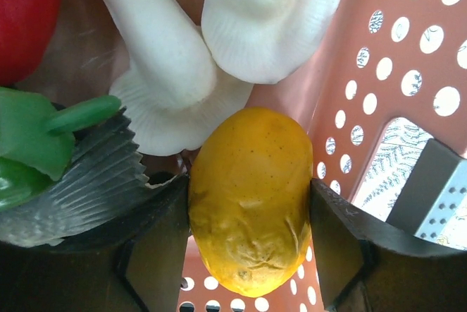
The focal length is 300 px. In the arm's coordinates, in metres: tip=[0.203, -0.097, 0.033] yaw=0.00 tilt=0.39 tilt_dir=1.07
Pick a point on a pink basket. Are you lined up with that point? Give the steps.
Pink basket: pixel (391, 66)
Spot straight below the gripper: (249, 184)
Gap right in the image ≈ 0.050 m
Gap up in the image ≈ 0.060 m
Image right, in the arm's axes = (cos(yaw), sin(yaw)) = (cos(0.00), sin(0.00)) = (1.000, 0.000)
Image up, in the arm's axes = (-sin(yaw), cos(yaw)) = (0.000, 1.000)
Move = gap right × image right + gap up × image up = 0.050 × (1.000, 0.000) + 0.060 × (0.000, 1.000) = (0.050, 0.060) m
Goal = tip + move = (0.203, -0.097) + (0.050, 0.060) = (0.253, -0.037) m
Distance to move = √(0.050² + 0.060²) = 0.078 m
Lined up (within 0.02 m)? 0.078 ≥ 0.02, so no
